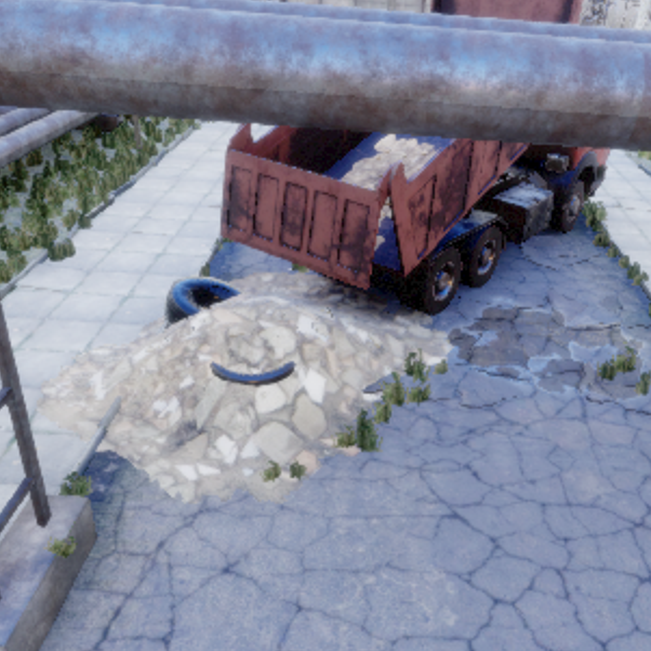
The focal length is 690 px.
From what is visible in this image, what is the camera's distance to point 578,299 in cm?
1318

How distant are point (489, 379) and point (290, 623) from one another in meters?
5.21

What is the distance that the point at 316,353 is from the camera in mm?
9960

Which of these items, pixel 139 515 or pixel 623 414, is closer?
pixel 139 515

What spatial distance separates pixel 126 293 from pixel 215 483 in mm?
5700

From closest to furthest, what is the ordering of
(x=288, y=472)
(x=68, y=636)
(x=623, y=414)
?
1. (x=68, y=636)
2. (x=288, y=472)
3. (x=623, y=414)

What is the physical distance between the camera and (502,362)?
1105 centimetres

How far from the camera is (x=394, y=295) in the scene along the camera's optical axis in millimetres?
13106

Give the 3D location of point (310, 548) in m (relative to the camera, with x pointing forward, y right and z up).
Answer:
(7.58, -0.13, -2.43)

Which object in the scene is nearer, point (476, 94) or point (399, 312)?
point (476, 94)

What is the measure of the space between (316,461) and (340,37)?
19.8 feet

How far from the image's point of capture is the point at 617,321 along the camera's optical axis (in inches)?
482

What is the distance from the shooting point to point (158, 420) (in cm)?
948

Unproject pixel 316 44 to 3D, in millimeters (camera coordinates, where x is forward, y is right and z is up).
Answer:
(3697, -24, 1477)

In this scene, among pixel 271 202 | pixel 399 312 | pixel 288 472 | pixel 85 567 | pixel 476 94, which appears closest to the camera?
pixel 476 94

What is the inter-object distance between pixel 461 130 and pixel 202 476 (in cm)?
596

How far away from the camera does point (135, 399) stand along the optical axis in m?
9.79

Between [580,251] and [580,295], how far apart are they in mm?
2442

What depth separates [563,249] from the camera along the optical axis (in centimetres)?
1543

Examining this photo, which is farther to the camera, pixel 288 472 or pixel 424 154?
pixel 424 154

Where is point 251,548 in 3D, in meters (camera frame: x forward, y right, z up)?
(7.60, -0.75, -2.41)

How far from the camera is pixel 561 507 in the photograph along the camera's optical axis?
8.09m

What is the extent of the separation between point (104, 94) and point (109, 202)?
13.9 meters
